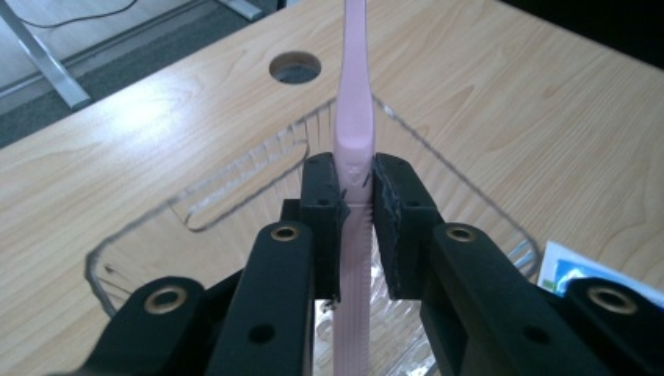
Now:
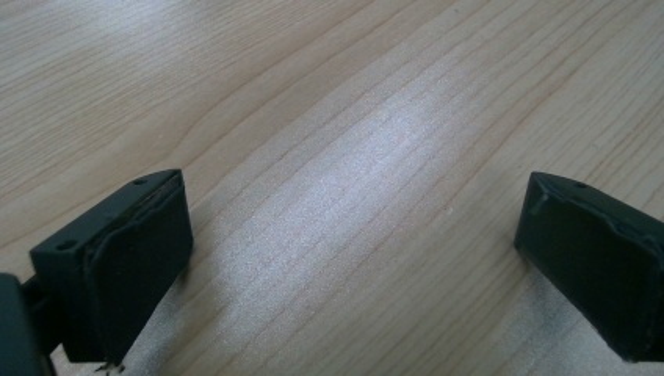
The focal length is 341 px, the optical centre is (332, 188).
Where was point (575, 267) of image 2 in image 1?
on the gripper
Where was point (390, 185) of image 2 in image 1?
out of view
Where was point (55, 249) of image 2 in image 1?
on the gripper
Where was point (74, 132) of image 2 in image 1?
out of view
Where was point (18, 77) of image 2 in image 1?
out of view
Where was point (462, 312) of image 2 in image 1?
out of view
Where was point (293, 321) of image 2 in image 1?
out of view
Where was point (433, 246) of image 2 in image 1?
out of view
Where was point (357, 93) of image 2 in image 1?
out of view
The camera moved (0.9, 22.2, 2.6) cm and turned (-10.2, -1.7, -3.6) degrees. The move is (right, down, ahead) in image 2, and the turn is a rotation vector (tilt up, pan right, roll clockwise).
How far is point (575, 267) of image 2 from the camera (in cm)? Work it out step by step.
In image 1: it moves with the camera, so can't triangulate
Depth ≈ 7.1 cm
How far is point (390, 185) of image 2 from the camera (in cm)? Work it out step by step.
In image 1: out of view, so can't triangulate
Depth ≈ 10.6 cm
